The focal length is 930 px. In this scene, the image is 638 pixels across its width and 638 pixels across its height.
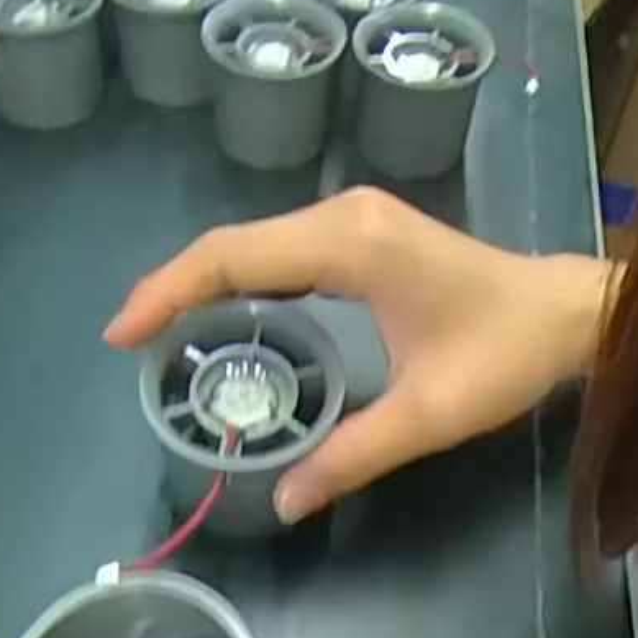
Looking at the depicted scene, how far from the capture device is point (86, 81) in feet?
1.334

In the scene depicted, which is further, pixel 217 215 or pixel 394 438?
pixel 217 215

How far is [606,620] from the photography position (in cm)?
26.9

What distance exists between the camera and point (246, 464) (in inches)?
9.54

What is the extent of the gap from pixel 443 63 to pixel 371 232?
0.557 feet

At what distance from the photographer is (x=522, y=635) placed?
36.5 centimetres

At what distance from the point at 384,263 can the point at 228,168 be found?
17.2cm

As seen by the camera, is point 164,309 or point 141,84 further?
point 141,84

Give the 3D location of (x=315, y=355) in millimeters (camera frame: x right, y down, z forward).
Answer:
(-1, 11, 277)

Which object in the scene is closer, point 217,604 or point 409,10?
point 217,604

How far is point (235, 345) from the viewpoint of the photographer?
0.271m

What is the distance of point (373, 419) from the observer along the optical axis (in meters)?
0.249

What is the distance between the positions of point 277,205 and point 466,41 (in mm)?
106

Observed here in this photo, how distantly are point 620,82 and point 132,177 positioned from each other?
0.916ft

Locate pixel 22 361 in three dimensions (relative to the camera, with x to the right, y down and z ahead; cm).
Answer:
(-13.7, 2.0, 43.6)

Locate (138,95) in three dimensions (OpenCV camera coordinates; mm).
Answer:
(-80, -99, 413)

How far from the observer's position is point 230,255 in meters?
0.241

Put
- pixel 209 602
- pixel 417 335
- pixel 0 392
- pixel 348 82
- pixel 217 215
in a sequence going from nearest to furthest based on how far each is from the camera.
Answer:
1. pixel 209 602
2. pixel 417 335
3. pixel 348 82
4. pixel 217 215
5. pixel 0 392

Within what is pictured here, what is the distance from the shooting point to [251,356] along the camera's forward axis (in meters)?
0.273

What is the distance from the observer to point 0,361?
1.424 ft

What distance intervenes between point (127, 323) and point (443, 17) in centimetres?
21.3

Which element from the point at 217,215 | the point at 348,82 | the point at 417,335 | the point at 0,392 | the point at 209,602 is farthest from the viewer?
the point at 0,392

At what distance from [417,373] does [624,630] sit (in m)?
0.099
